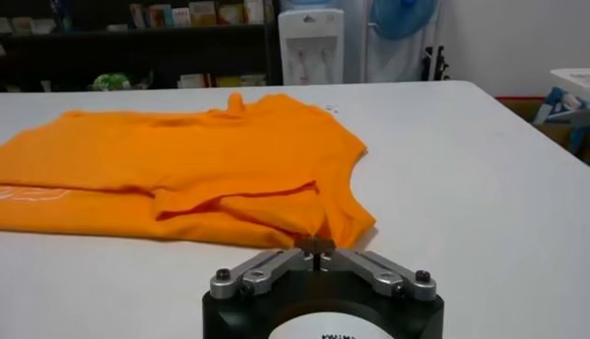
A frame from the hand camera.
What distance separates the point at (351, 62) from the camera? In camera coordinates, the point at (351, 62) has a depth of 1779 mm.
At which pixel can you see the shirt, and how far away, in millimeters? (185, 157), 394 mm
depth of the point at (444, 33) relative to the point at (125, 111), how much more In this image, the point at (444, 33) is behind the point at (125, 111) by roughly 1122 mm.
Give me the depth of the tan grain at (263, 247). I can't spot any tan grain.
